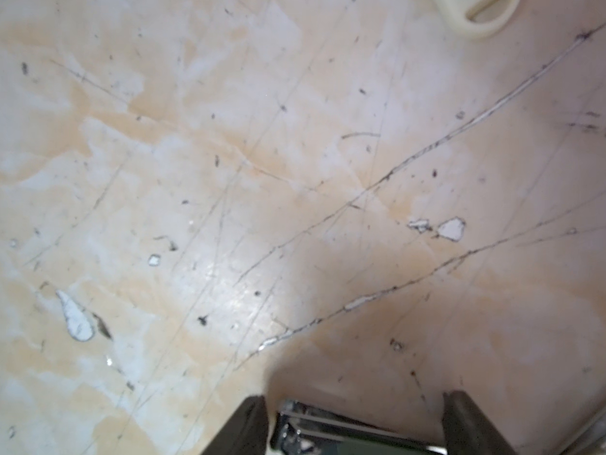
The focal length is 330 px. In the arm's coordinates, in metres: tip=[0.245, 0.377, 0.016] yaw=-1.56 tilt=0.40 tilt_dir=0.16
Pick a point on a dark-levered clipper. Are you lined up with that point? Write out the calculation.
Dark-levered clipper: pixel (362, 447)
Spot straight below the gripper: (351, 422)
Gap right in the image ≈ 0.004 m
Gap up in the image ≈ -0.006 m
Image right, in the arm's axes = (cos(yaw), sin(yaw)) = (cos(-1.56), sin(-1.56)) = (0.011, -1.000)
Image up, in the arm's axes = (-sin(yaw), cos(yaw)) = (1.000, 0.011)
Move = gap right · image right + gap up · image up = 0.004 · (0.011, -1.000) + (-0.006) · (1.000, 0.011) = (-0.006, -0.004) m
Target = tip + move = (0.245, 0.377) + (-0.006, -0.004) = (0.239, 0.373) m
Distance to move = √((-0.006)² + (-0.004)²) = 0.007 m
Lined up (within 0.02 m)? 0.007 < 0.02, so yes
